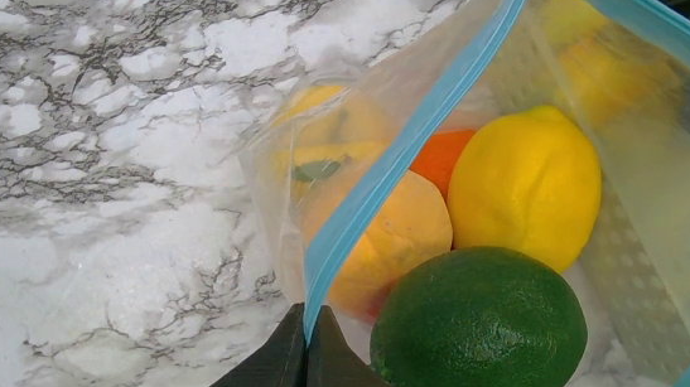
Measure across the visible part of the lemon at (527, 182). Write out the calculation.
Real span ~ 6.5 cm
Edge pixels: (455, 166), (599, 198)
Span in pixels = sqrt((599 - 455)**2 + (198 - 166)**2) = 148 px
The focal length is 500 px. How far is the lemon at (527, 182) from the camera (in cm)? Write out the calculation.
Depth = focal length * real span / span in pixels = 500 * 6.5 / 148 = 22.0 cm
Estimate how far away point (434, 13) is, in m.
0.349
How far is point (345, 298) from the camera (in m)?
0.224
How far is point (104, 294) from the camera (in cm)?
31.8
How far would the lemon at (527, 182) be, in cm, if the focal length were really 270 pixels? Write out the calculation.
Depth = focal length * real span / span in pixels = 270 * 6.5 / 148 = 11.9 cm
